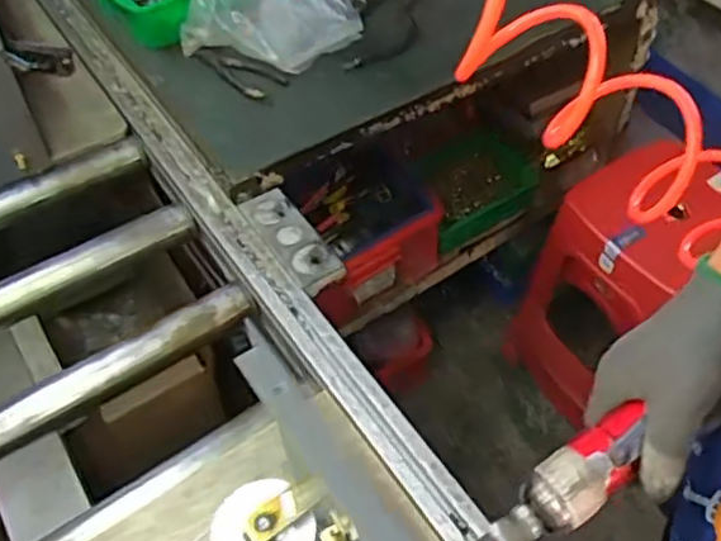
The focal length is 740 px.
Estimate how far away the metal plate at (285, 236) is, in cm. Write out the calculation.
Edges: (255, 197), (331, 284)
Real size ≈ 13.5 cm
Size in the image = sqrt((331 - 255)^2 + (284 - 197)^2) = 116 px
Distance from the camera = focal length * real size / size in the image = 740 * 13.5 / 116 = 86.1 cm
